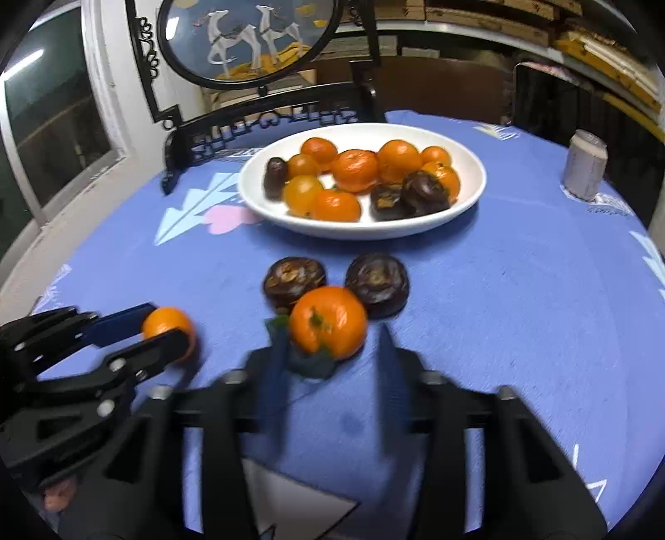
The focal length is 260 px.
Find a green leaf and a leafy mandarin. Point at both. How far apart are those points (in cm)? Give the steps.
Green leaf: at (309, 362), depth ≈ 11.5 cm
Leafy mandarin: at (328, 321), depth ≈ 11.9 cm
Difference across the image ≈ 2.1 cm
Depth difference = 11.9 − 11.5 = 0.4 cm
Total distance = √(difference across the image² + depth difference²) = √(2.1² + 0.4²) = 2.1 cm
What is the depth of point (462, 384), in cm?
11.4
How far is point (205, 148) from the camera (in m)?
0.38
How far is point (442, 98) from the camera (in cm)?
80.8
